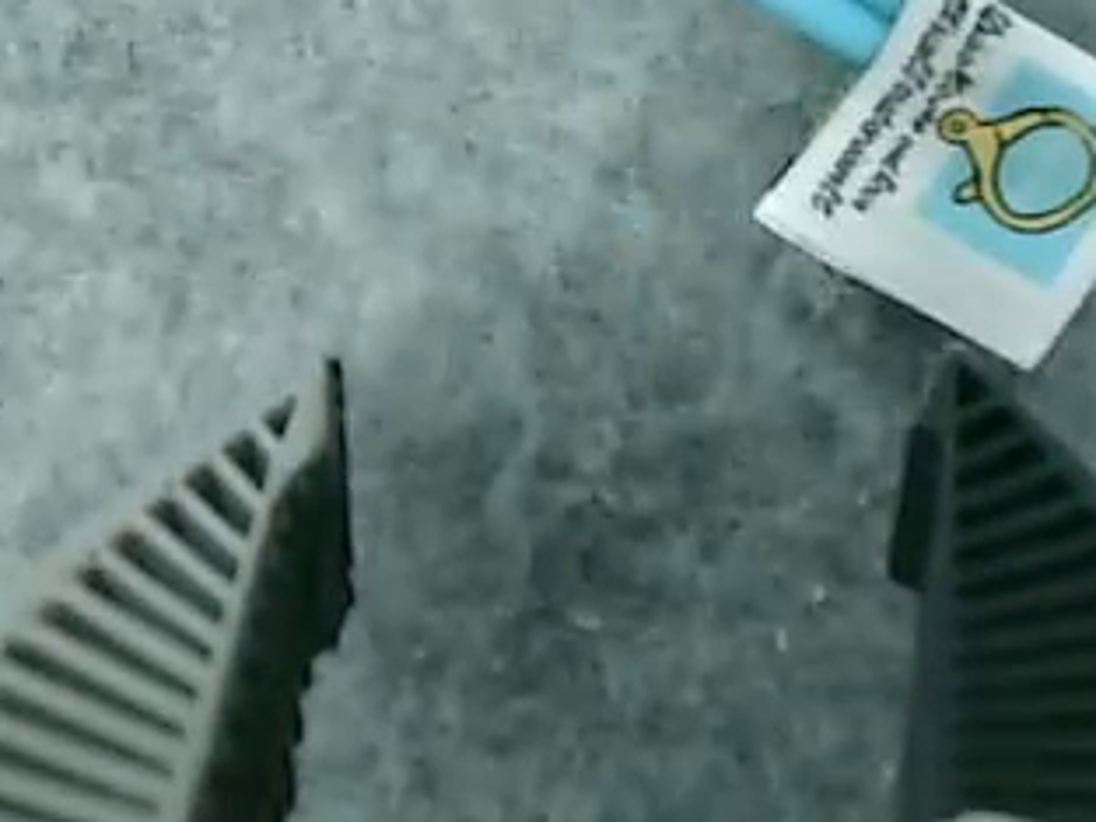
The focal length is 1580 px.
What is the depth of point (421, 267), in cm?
14.4
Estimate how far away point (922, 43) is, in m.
0.138
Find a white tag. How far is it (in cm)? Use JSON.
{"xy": [982, 173], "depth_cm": 13.9}
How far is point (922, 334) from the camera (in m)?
0.144
